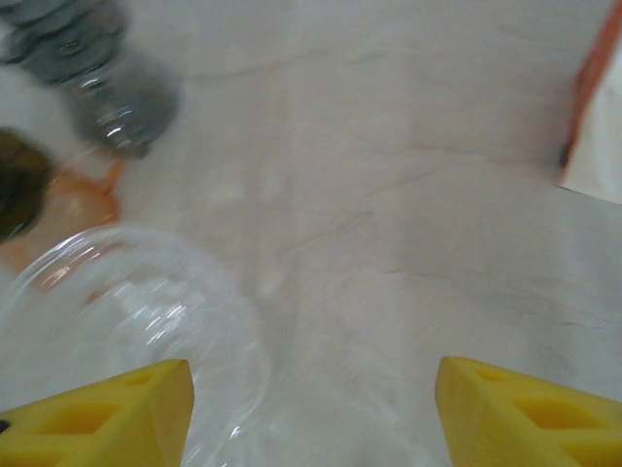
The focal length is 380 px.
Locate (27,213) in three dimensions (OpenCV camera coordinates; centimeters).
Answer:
(-18.6, -1.4, 25.2)

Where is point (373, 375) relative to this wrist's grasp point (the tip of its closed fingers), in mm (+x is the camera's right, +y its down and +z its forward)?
(50, 72, 198)

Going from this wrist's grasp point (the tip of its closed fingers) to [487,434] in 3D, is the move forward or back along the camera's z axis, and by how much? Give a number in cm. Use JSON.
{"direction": "back", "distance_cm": 2.4}

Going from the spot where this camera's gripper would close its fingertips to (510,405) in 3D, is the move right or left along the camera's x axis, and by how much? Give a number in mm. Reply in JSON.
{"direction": "right", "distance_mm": 35}

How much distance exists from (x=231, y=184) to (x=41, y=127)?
21.8 centimetres

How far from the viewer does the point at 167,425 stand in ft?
0.260

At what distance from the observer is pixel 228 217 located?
1.122 feet

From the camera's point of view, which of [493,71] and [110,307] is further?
[493,71]

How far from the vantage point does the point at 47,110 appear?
398 mm

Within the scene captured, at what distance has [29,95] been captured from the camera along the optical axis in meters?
0.406

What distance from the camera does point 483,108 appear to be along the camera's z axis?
14.09 inches

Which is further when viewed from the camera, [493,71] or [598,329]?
[493,71]

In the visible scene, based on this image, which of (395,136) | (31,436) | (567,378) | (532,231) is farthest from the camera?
(395,136)

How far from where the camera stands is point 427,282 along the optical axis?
12.19 inches

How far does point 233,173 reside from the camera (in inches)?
14.01

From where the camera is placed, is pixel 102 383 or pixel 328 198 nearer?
pixel 102 383

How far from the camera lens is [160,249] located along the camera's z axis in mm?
337

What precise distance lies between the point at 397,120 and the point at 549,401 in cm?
32.5

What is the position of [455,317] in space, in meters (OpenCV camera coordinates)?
(0.117, 0.065, 0.299)

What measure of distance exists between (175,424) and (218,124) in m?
0.333

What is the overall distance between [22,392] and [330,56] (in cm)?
41.0

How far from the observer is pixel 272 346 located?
0.303 meters

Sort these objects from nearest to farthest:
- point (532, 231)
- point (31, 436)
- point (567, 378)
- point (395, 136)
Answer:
point (31, 436)
point (567, 378)
point (532, 231)
point (395, 136)

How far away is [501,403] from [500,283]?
0.267 meters

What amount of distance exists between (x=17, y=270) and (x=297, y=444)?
28.7 centimetres

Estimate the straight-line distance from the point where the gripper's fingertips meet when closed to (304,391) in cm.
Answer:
21.5

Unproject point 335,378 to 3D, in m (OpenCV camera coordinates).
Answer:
(0.022, 0.110, 0.292)
